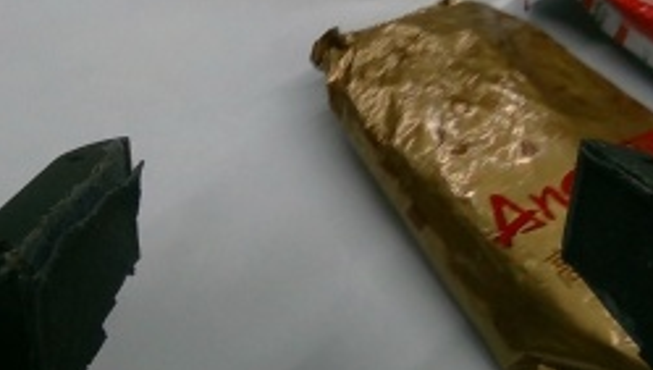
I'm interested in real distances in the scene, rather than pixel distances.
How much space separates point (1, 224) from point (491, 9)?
6.80 inches

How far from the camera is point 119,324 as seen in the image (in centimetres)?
15.3

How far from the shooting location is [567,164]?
0.152 metres

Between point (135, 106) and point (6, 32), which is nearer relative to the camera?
point (135, 106)

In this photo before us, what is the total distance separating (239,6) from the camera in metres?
0.233

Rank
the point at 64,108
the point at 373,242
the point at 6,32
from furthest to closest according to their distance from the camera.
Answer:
1. the point at 6,32
2. the point at 64,108
3. the point at 373,242

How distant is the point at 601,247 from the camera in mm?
90

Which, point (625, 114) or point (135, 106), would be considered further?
point (135, 106)

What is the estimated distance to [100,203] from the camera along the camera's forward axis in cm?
7.7

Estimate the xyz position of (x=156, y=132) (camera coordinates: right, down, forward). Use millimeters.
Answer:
(-59, -18, 192)

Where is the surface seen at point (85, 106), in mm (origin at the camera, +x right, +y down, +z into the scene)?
(-86, -28, 198)

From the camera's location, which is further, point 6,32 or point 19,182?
point 6,32

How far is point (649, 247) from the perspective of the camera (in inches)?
3.17

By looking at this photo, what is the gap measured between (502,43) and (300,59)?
0.248 ft

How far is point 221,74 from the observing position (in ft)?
0.685

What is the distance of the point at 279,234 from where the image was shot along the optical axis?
171mm

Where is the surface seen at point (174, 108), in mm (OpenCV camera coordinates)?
(-54, -27, 198)

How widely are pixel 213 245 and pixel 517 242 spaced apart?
0.084 meters

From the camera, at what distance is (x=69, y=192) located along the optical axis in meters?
0.073

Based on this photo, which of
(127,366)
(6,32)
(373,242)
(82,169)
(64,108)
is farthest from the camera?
(6,32)

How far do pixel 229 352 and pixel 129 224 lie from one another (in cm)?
7.5

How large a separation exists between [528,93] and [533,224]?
4.1 cm

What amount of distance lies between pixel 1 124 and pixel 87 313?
14.8 centimetres
